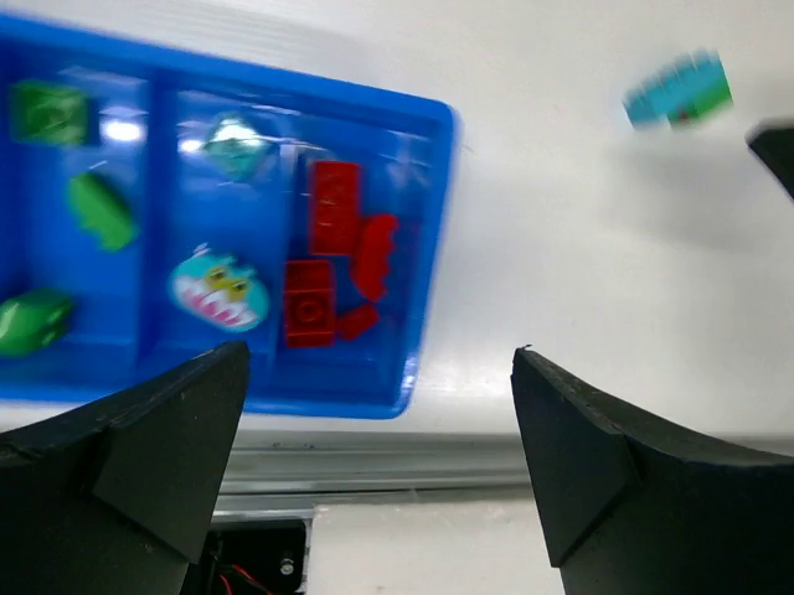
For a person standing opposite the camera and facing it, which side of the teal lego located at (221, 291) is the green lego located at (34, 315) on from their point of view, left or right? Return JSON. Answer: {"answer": "right"}
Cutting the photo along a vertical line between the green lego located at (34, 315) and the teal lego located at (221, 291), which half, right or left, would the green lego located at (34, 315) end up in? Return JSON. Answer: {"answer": "left"}
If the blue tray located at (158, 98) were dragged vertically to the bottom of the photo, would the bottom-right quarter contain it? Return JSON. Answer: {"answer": "no"}
